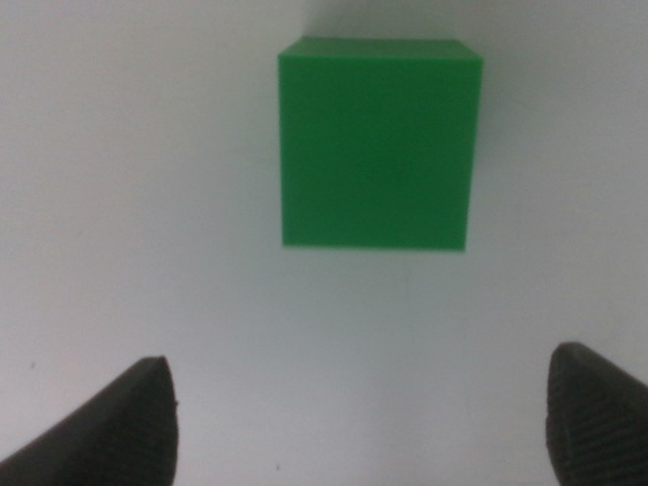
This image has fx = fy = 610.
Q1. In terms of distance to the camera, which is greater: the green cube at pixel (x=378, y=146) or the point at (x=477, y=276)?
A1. The point at (x=477, y=276).

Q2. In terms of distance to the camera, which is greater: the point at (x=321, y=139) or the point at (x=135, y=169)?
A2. The point at (x=135, y=169).

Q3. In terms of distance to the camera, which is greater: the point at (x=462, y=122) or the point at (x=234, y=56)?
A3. The point at (x=234, y=56).

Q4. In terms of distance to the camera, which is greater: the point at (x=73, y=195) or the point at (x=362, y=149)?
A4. The point at (x=73, y=195).

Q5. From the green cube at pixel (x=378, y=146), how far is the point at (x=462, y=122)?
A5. 2.1 centimeters.

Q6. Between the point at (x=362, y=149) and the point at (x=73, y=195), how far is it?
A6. 11.8 centimeters.

